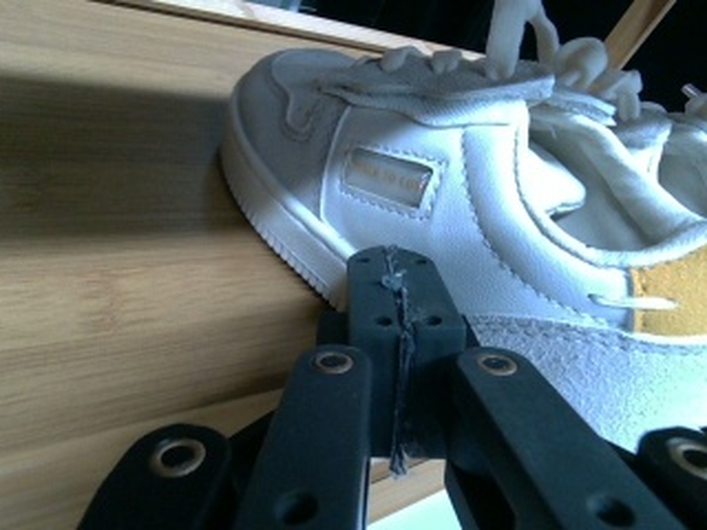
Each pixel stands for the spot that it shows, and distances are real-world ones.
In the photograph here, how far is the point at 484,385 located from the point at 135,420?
69mm

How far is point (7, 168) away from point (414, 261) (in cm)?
10.9

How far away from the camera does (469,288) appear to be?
0.106 metres

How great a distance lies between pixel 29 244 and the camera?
11.3 centimetres

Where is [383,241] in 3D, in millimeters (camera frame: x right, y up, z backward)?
(7, 6, -117)

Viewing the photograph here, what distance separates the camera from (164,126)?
0.161m

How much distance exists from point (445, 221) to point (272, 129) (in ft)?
0.199

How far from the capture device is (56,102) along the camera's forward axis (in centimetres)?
14.8

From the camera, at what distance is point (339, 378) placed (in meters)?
0.067

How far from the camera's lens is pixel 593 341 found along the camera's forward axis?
10.0 centimetres

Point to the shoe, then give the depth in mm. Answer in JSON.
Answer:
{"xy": [496, 221], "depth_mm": 105}

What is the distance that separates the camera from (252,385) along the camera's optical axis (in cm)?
11.1

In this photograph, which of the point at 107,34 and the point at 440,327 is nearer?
the point at 440,327

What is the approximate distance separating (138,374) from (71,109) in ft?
0.315

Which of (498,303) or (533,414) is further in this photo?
(498,303)

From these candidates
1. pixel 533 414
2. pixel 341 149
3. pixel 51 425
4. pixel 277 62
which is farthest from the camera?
pixel 277 62

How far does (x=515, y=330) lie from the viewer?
10.2cm

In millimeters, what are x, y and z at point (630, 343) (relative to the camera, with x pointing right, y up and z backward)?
(57, -16, -100)
